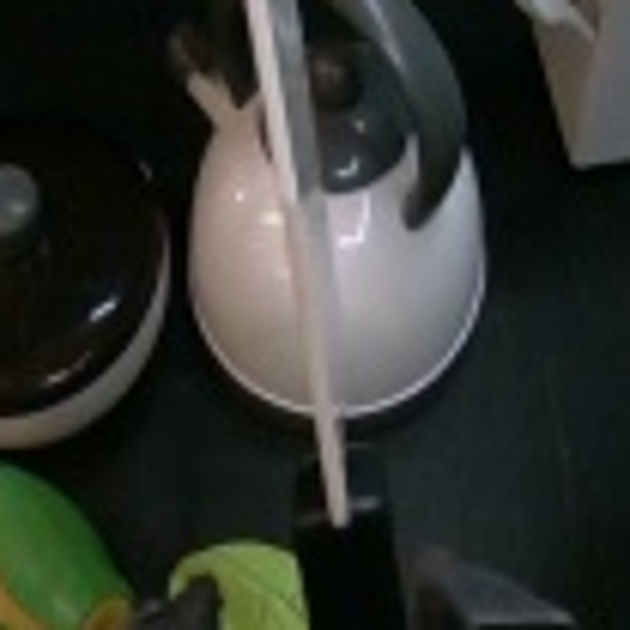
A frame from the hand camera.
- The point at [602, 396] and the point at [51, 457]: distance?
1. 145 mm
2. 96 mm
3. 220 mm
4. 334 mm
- 3.
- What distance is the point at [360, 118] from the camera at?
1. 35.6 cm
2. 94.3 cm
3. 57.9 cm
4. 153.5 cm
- 1.
